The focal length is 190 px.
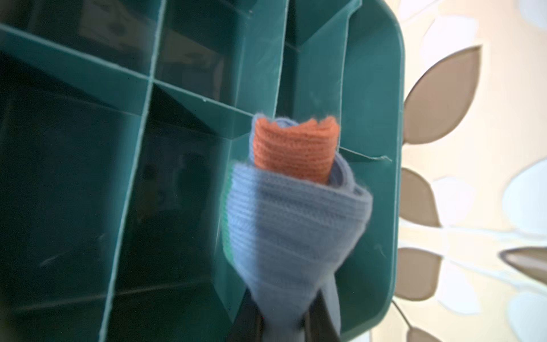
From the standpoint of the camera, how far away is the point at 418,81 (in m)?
0.255

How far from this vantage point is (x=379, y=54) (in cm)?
18.2

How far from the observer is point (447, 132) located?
0.765 feet

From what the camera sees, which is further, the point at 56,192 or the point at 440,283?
the point at 440,283

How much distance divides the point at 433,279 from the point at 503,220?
104 mm

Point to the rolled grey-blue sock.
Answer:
[295,225]

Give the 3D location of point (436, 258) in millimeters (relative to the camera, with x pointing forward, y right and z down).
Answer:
(244, 199, 110)

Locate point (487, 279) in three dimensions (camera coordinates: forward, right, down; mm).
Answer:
(208, 226, 115)

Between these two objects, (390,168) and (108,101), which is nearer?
(108,101)

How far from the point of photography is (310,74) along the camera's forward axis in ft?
0.619

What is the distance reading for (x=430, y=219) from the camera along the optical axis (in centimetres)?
24.8

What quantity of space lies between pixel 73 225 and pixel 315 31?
0.241m

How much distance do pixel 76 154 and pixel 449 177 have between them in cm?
35.4

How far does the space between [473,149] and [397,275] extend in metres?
0.186

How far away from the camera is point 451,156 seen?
23.0 cm

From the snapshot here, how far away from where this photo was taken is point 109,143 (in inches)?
5.19

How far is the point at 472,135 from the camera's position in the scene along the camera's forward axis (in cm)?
21.5
